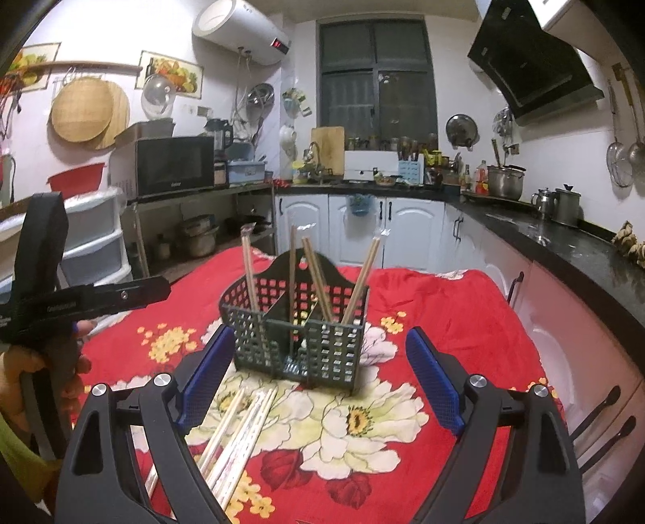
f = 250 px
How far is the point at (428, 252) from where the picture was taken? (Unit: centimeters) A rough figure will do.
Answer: It's 162 centimeters away.
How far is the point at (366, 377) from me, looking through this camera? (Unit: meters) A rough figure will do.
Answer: It's roughly 0.30 meters from the lens.
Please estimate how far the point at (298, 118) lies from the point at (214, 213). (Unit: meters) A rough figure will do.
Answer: I get 1.24 meters.
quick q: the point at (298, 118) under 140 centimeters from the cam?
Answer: no
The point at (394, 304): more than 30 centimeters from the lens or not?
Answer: yes
